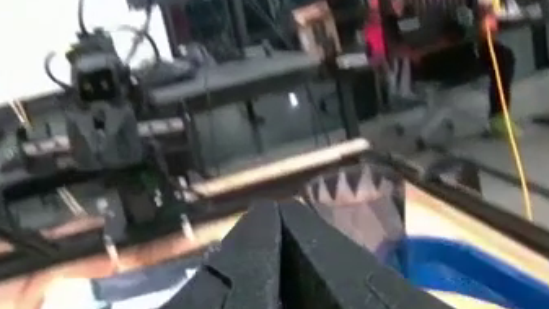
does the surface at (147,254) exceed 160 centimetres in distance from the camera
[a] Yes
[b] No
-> b
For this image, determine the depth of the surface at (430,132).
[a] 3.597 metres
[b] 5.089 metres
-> a
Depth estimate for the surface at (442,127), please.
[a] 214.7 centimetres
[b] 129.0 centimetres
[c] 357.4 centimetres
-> c
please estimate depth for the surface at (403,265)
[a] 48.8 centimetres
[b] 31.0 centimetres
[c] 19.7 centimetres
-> a
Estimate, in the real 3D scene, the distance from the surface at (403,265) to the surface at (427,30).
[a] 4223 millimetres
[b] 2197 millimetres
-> b
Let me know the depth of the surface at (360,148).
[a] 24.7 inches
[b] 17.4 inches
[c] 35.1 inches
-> c
